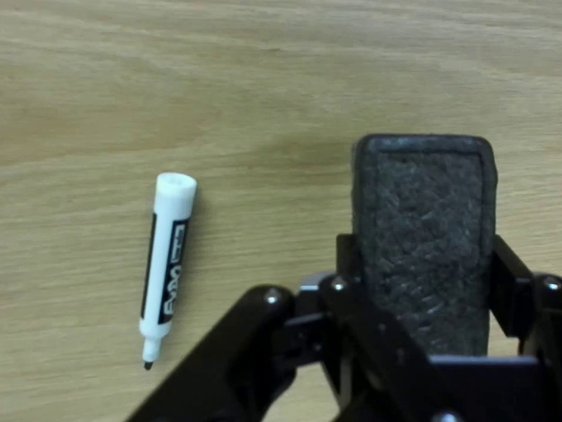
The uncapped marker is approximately 16 mm in width.
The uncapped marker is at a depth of 219 mm.
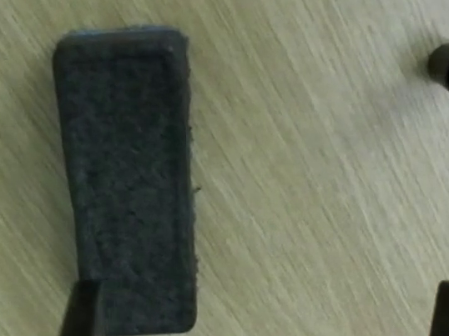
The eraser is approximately 48 mm in width.
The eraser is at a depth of 240 mm.
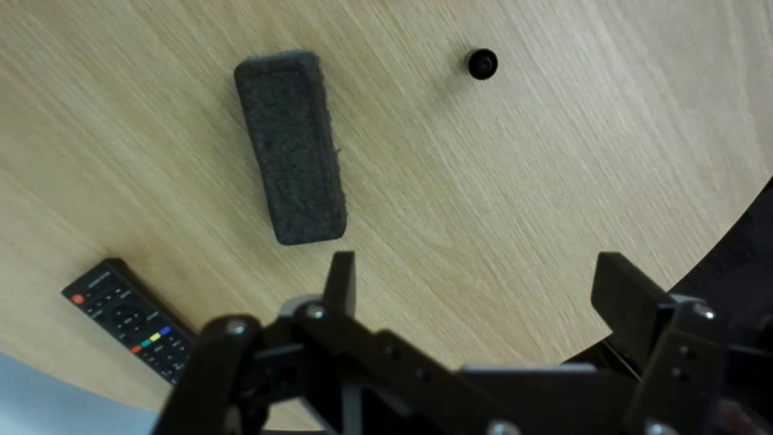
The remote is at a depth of 350 mm.
